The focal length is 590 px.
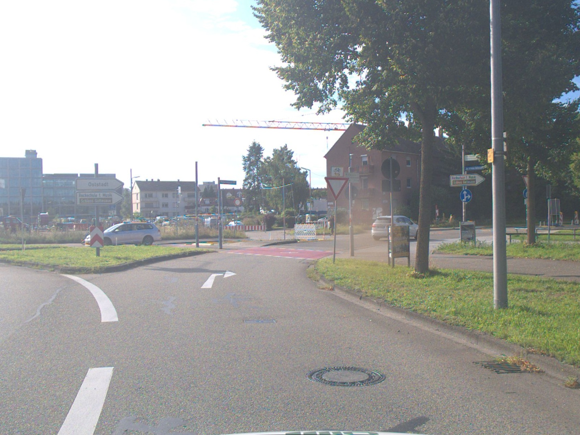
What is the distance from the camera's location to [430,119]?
14.1m

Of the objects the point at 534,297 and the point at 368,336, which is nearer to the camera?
the point at 368,336

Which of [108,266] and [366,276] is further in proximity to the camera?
[108,266]

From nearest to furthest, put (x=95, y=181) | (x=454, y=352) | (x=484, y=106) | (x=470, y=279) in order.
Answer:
1. (x=454, y=352)
2. (x=470, y=279)
3. (x=484, y=106)
4. (x=95, y=181)

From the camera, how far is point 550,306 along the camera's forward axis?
29.7 ft

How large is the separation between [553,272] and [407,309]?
7427mm

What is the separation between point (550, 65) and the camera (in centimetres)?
1040

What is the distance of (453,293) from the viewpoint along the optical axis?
11.0 m

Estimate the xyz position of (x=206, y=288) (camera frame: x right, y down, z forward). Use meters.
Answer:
(-1.92, 1.55, 13.50)

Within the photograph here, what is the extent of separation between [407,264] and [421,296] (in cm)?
690

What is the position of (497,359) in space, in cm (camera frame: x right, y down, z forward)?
(229, 150, 643)

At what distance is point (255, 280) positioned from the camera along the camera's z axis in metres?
15.2

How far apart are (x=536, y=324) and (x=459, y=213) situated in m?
70.3

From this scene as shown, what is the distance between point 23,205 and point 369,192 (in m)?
49.8

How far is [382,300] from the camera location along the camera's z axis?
407 inches

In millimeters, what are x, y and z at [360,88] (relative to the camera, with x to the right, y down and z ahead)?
(1869, -3247, 15384)

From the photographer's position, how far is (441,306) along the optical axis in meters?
9.04

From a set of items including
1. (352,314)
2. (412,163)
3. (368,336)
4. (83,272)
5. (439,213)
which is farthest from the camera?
(412,163)

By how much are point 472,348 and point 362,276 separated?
7677 millimetres

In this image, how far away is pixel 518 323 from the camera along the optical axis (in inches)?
298

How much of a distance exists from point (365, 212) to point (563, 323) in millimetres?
68778

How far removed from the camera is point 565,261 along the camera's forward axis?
56.4ft
